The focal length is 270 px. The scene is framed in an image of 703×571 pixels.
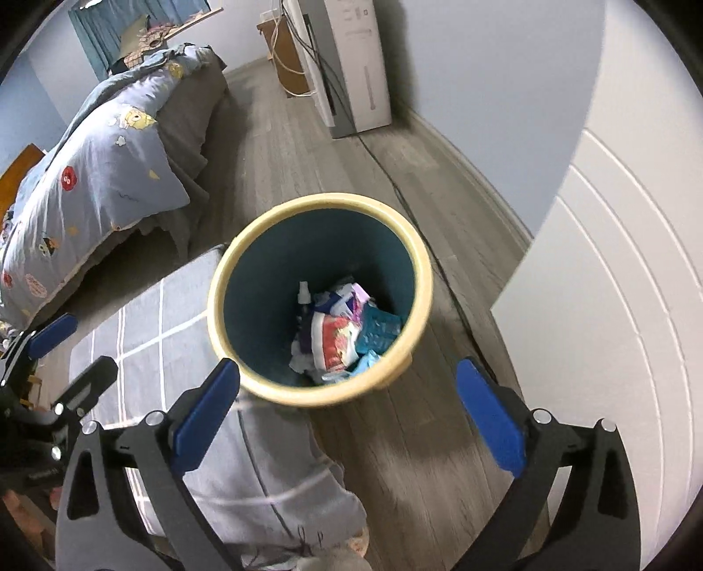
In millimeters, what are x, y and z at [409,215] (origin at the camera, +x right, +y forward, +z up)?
(152, 642, 178)

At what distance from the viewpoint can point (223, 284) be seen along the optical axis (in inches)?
12.28

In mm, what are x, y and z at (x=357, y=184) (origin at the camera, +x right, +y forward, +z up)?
(27, 730, 293)

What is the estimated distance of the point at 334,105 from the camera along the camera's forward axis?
75.3 cm

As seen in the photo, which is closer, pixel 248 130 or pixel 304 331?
pixel 304 331

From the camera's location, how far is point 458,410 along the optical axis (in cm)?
41.8

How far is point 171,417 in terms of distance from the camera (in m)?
0.063

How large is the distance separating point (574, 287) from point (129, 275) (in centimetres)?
120.9

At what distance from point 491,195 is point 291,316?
20.64 inches

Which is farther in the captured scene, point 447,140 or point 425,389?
point 447,140

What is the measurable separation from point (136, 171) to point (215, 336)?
1.794 ft

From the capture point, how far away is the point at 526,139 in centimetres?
35.8

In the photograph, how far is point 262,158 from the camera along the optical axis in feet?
2.973

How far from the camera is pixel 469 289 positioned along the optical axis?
0.519 meters

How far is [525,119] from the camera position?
331 mm

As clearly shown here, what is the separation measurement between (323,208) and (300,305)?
0.624 feet

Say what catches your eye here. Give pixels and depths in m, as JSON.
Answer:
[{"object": "small spray bottle", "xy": [303, 294], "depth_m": 0.457}]

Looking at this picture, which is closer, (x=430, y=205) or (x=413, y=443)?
(x=413, y=443)
